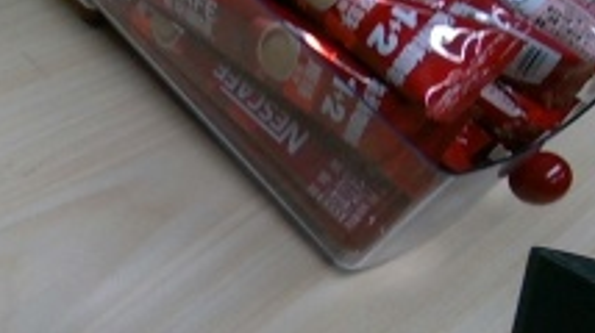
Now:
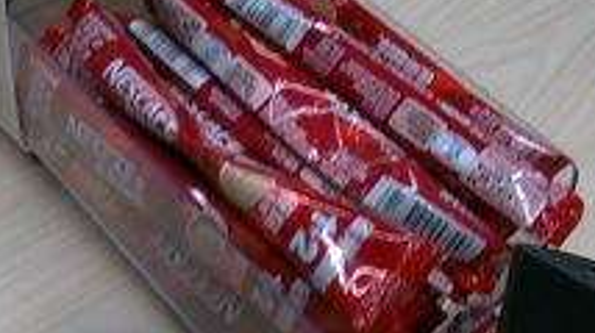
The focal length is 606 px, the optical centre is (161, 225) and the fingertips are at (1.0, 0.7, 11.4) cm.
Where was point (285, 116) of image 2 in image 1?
out of view
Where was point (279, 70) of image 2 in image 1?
out of view
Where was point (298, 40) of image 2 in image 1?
out of view
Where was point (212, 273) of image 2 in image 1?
[279, 96]
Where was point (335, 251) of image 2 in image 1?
[414, 42]
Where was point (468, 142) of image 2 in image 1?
out of view
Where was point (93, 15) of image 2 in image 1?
out of view
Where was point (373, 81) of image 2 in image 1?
out of view
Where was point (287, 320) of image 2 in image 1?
[358, 128]
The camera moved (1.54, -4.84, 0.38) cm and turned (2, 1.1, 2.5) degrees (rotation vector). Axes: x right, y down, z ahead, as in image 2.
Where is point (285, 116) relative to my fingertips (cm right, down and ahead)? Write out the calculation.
In image 1: out of view, so can't triangulate
Depth ≈ 18.7 cm
Right of the camera = (x − centre x) × depth ÷ focal length = (285 − 161) × 18.7 ÷ 606 = 3.8 cm
Down from the camera = (y − centre y) × depth ÷ focal length = (116 − 225) × 18.7 ÷ 606 = -3.4 cm
Offset = (right, down, depth) − fingertips = (3.8, -3.4, 18.7) − (1.0, 0.7, 11.4) = (2.8, -4.1, 7.3) cm
Would closing now pinch that exact spot? no
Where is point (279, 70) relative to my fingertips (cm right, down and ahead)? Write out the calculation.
In image 1: out of view, so can't triangulate
Depth ≈ 19.1 cm
Right of the camera = (x − centre x) × depth ÷ focal length = (279 − 161) × 19.1 ÷ 606 = 3.7 cm
Down from the camera = (y − centre y) × depth ÷ focal length = (70 − 225) × 19.1 ÷ 606 = -4.9 cm
Offset = (right, down, depth) − fingertips = (3.7, -4.9, 19.1) − (1.0, 0.7, 11.4) = (2.7, -5.6, 7.7) cm
Would closing now pinch that exact spot? no
